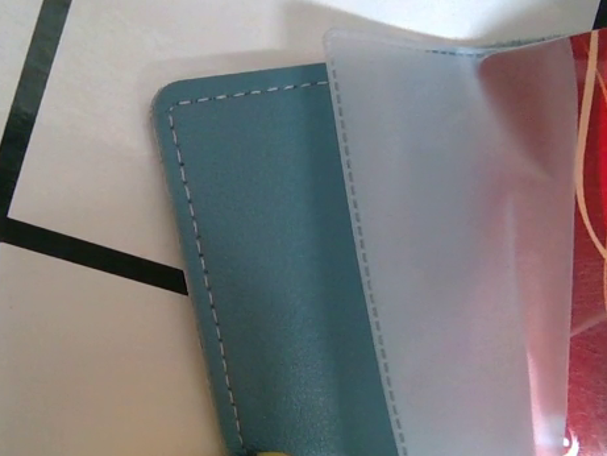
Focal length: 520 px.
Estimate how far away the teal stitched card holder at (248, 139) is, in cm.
9.1
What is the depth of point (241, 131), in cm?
8.5
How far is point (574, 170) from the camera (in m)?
0.091
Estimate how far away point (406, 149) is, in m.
0.090
